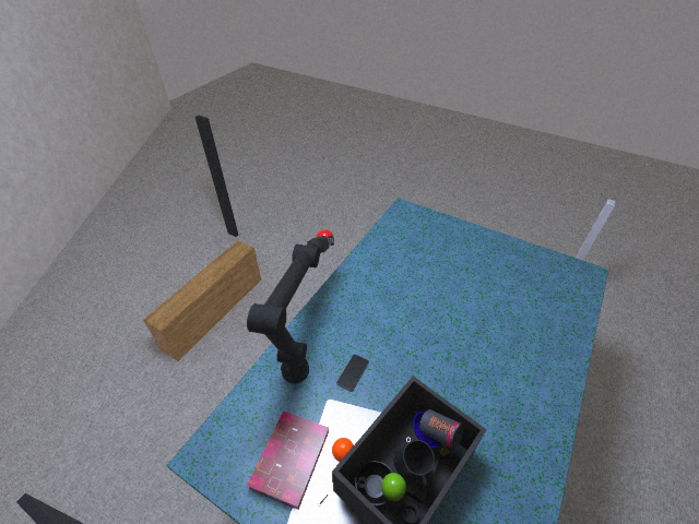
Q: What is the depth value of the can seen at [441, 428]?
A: Depth: 117 cm.
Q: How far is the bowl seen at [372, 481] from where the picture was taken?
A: Approximately 121 cm.
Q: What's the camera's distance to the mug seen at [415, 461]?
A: I'd say 121 cm.
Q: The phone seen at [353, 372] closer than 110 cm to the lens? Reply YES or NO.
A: NO
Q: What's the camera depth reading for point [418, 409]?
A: Looks like 136 cm.
